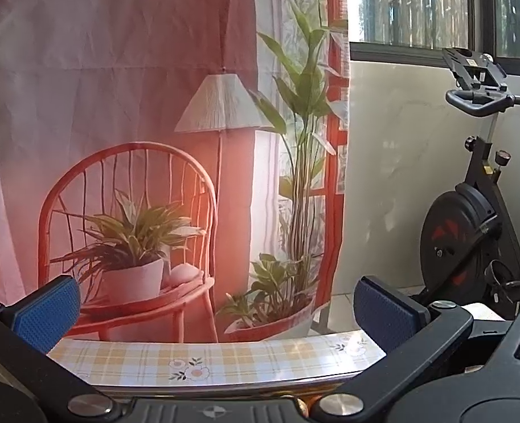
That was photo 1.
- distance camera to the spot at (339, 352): 68.9 cm.
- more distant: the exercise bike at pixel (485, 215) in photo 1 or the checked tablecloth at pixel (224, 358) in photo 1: The exercise bike.
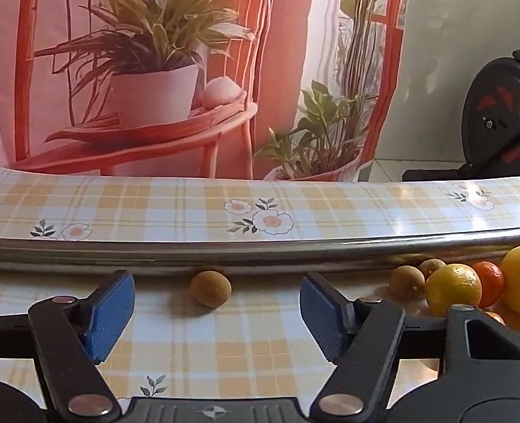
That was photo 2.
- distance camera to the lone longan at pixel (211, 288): 29.7 cm.
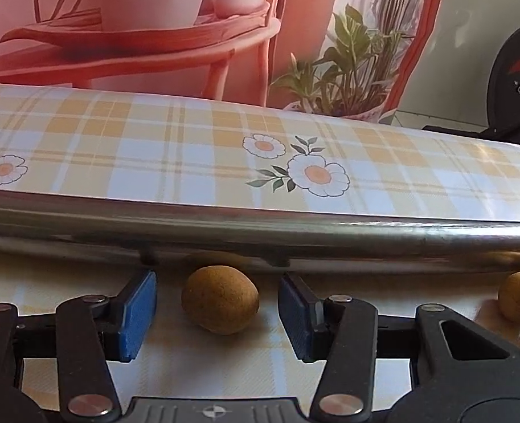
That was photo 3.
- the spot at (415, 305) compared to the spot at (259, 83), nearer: The spot at (415, 305).
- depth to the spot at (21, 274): 15.8 cm.
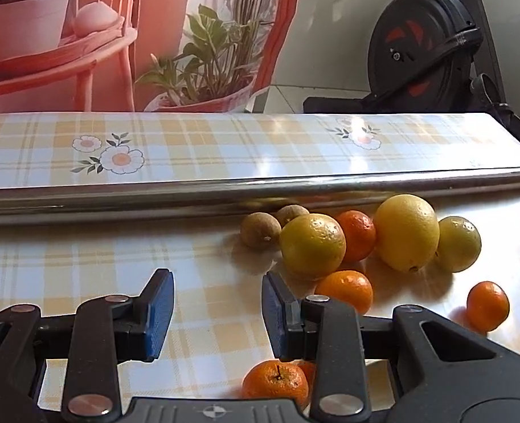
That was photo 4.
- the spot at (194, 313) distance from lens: 26.3 cm.
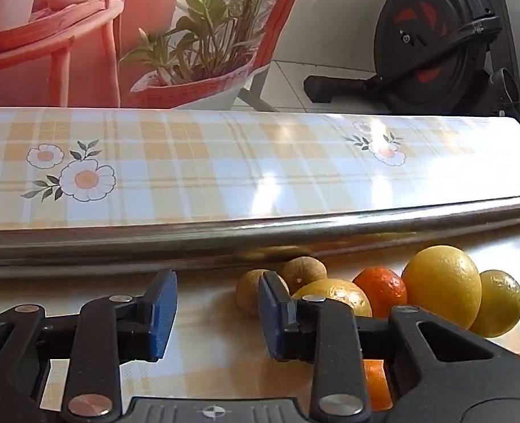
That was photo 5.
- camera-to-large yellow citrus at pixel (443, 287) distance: 23.3 cm.
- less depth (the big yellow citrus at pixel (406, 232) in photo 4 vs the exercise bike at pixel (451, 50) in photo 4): The big yellow citrus.
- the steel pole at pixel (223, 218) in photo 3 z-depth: 17.0 cm.
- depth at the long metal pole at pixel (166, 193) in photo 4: 29.8 cm.
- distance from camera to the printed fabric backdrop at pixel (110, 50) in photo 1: 68.2 cm.
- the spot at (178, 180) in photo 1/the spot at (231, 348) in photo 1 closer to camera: The spot at (231, 348) in photo 1.
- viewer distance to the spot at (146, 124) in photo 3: 25.8 cm.
